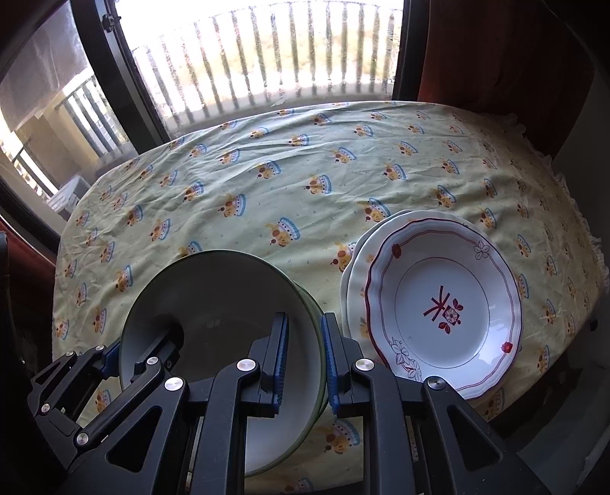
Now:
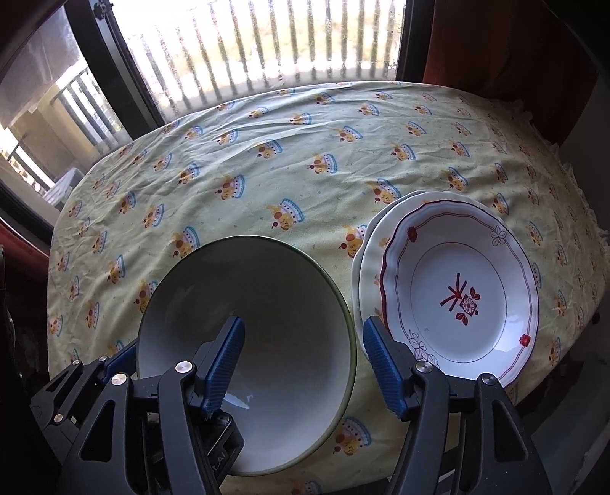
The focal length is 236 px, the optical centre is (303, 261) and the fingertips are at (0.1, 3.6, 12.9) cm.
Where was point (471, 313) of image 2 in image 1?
[453, 323]
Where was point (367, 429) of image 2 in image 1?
[355, 430]
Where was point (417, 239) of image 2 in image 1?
[401, 255]
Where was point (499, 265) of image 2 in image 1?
[482, 277]
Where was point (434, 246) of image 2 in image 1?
[418, 261]
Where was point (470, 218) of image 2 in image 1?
[453, 234]
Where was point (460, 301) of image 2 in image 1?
[443, 311]
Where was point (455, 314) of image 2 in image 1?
[438, 323]
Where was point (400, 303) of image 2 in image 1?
[383, 313]
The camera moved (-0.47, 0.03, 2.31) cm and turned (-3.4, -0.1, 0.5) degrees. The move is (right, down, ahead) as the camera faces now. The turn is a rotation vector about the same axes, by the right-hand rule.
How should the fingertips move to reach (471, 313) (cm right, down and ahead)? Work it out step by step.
Match in image 1: (453, 323)
Lens distortion: too large to triangulate
Depth ≈ 16.9 cm
Right of the camera ≈ 15.2 cm
Down from the camera ≈ 4.8 cm
Offset = (right, down, depth) − fingertips = (15.2, 4.8, 16.9) − (0.1, 3.6, 12.9) = (15.1, 1.2, 4.0) cm
Between the fingers? no
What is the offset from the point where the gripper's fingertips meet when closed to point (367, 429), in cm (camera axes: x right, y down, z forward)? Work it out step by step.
Match in image 1: (355, 430)
Lens distortion: noticeable, but triangulation still works here
Without the rotation = (355, 430) rotated by (3.4, 0.1, -0.5) degrees = (355, 409)
Shift in y = 409 − 429 = -20 px
Pixels from centre = 409 − 261 = 148 px
Depth = (focal length × move down − pixels from centre × move ahead) ÷ shift = (236 × 0.03 − 148 × 2.31) ÷ (-20) = (7.08 − 341.88) ÷ (-20) = -334.8 ÷ (-20) = 16.7 cm
Right of the camera ≈ 5.9 cm
Down from the camera ≈ 15.2 cm
Offset = (right, down, depth) − fingertips = (5.9, 15.2, 16.7) − (0.1, 3.6, 12.9) = (5.8, 11.6, 3.8) cm
Between the fingers? no
